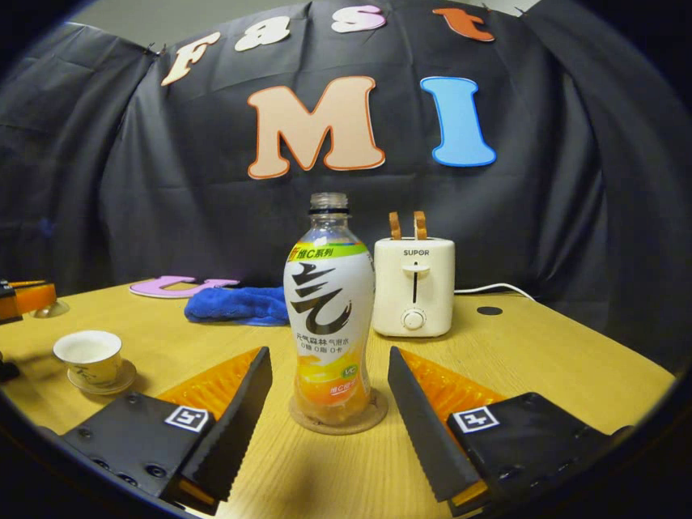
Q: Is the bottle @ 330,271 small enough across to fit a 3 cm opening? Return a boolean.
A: false
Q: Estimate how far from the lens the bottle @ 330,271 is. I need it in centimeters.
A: 15.1 cm
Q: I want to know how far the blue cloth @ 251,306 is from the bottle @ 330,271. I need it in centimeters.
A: 35.2 cm
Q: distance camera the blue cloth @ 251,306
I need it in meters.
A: 0.448 m
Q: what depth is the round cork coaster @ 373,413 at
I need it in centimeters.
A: 19.6 cm
